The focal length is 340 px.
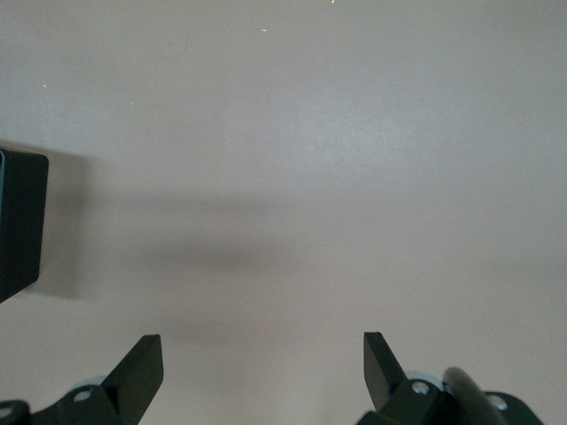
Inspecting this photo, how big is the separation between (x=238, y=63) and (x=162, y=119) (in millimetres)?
152

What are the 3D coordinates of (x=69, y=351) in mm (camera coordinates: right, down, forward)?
(-389, 247, 611)

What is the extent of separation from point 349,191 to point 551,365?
18.71 inches

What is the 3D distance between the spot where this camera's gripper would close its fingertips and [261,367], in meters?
0.495

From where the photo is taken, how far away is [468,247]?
0.572 meters

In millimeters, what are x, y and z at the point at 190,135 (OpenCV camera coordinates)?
(-153, -126, 554)

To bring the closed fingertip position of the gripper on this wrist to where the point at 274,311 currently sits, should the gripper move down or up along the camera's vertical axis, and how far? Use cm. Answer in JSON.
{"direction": "down", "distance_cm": 10.9}

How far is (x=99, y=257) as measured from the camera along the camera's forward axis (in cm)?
58.6

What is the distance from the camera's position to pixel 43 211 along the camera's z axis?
0.568 metres

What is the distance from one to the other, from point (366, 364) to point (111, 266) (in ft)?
1.823

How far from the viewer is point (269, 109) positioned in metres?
0.546

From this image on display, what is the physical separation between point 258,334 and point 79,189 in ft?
1.284

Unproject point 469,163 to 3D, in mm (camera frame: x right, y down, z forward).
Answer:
(297, -82, 552)

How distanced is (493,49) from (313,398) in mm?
657

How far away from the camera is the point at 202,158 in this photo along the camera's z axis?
21.99 inches

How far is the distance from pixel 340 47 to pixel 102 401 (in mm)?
551

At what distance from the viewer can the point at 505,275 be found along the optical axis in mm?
577

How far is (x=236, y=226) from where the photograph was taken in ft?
1.881

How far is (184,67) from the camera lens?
0.539 m

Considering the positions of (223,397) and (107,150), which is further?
(223,397)

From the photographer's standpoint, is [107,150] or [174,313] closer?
[107,150]

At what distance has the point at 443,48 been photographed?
0.528 m

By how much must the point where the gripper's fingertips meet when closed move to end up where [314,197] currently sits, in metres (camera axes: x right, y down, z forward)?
(0.059, -0.086, 0.401)

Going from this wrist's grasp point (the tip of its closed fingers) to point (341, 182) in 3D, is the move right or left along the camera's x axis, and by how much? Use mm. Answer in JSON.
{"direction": "right", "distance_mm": 102}

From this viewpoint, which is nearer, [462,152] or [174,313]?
[462,152]
